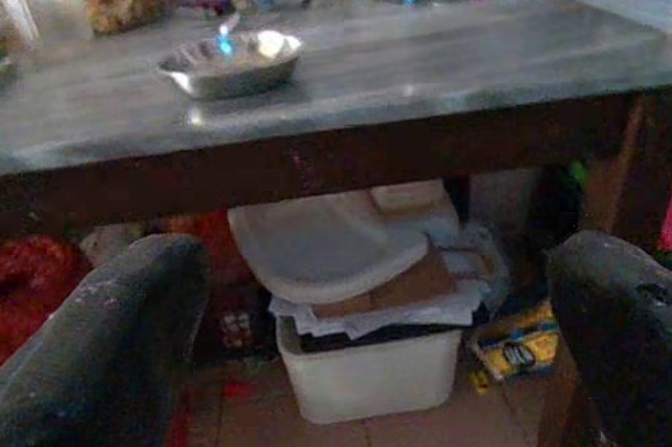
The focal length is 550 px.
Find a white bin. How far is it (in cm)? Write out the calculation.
Pixel: (405, 375)
Endpoints: (286, 369), (453, 381)
Apparent size = √((453 - 286)² + (381 - 369)²) = 167 px
Actual size ≈ 30.7 cm
Distance = focal length · actual size / apparent size = 550 · 30.7 / 167 = 101.1 cm
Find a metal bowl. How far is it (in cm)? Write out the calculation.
Pixel: (229, 71)
Endpoints: (166, 75), (298, 55)
Apparent size = √((298 - 166)² + (75 - 55)²) = 134 px
Actual size ≈ 11.0 cm
Distance = focal length · actual size / apparent size = 550 · 11.0 / 134 = 45.1 cm
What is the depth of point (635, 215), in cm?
53.7
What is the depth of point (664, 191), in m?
0.520
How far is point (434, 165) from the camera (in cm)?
47.4
